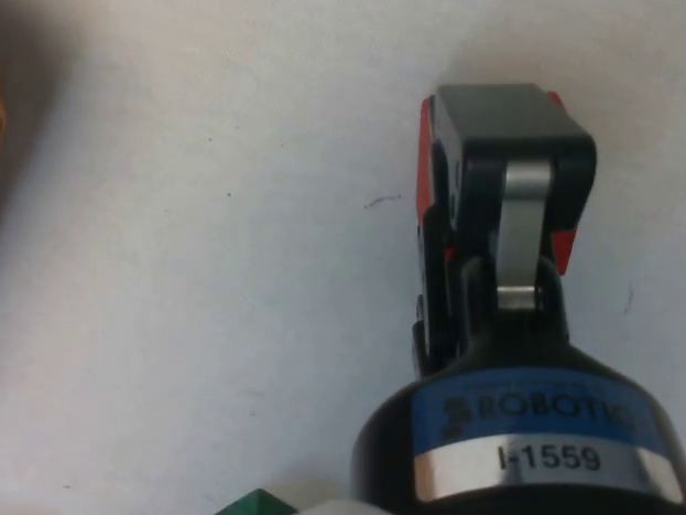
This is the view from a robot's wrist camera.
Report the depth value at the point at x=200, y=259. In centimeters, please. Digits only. 29.3
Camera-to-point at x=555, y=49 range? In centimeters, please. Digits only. 24.2
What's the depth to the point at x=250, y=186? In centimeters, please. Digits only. 27.1
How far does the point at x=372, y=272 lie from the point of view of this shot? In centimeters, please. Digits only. 30.1
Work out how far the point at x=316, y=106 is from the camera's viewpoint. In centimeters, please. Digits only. 25.2
